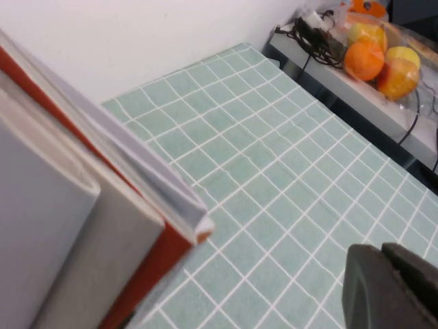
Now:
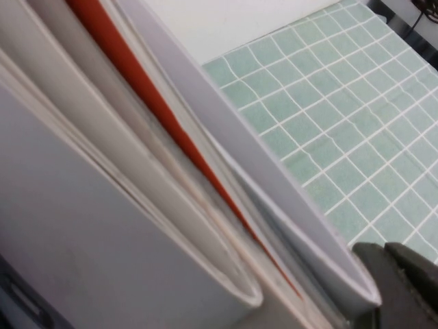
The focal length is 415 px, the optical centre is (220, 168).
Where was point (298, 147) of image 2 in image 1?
[194, 182]
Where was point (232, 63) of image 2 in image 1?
[124, 104]
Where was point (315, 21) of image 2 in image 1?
[209, 65]
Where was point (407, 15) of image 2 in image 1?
[298, 58]
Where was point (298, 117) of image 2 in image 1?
[194, 153]
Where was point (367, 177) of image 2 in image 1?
[263, 208]
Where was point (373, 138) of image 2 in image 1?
[267, 170]
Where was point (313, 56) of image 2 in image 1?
[207, 96]
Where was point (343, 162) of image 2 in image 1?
[239, 194]
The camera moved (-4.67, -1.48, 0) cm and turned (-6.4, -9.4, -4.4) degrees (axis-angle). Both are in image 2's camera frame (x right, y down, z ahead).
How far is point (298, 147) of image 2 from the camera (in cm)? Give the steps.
Same point in image 1: (194, 182)
Lens distortion: small
Without the rotation = (194, 182) rotated by (6.4, 9.4, 4.4) degrees = (263, 136)
Disparity in x = 263 - 298 = -35 px
Pixels from centre = 263 - 220 = 43 px
Depth = (focal length * move right - pixels from centre * move ahead) / disparity = (415 * (-4.67) - 43 * 0) / (-35) = (-1938.05 - 0) / (-35) = -1938.05 / (-35) = 55.4 cm
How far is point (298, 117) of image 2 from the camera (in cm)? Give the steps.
Same point in image 1: (194, 153)
Lens distortion: small
Without the rotation = (194, 153) rotated by (6.4, 9.4, 4.4) degrees = (265, 107)
Disparity in x = 265 - 298 = -33 px
Pixels from centre = 265 - 220 = 45 px
Depth = (focal length * move right - pixels from centre * move ahead) / disparity = (415 * (-4.67) - 45 * 0) / (-33) = (-1938.05 - 0) / (-33) = -1938.05 / (-33) = 58.7 cm
